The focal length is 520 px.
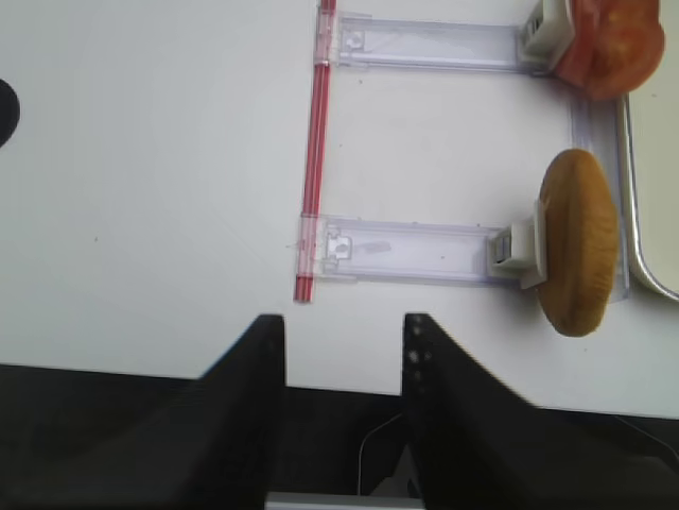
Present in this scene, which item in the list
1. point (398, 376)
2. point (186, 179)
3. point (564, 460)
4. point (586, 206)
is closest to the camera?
point (564, 460)

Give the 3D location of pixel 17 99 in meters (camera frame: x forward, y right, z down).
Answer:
(0.342, -0.211, -0.085)

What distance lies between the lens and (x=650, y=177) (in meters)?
0.324

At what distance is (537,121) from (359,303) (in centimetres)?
16.3

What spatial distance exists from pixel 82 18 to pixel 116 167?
112 mm

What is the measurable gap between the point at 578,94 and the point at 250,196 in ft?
0.724

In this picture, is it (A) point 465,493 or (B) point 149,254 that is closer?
(A) point 465,493

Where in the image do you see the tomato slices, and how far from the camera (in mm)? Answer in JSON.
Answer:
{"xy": [613, 48], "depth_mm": 298}

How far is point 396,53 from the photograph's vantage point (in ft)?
1.137

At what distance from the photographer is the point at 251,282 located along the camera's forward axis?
0.312 meters

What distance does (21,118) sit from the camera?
1.112 feet

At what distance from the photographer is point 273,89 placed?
34.1 centimetres

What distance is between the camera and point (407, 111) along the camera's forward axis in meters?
0.337

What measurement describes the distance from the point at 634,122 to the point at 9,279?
15.67 inches

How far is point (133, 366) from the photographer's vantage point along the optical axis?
30.1 cm

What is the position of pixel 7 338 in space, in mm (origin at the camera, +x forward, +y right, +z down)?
(306, -194, 63)

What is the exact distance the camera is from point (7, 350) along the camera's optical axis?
11.97 inches

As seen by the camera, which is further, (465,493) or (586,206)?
(586,206)
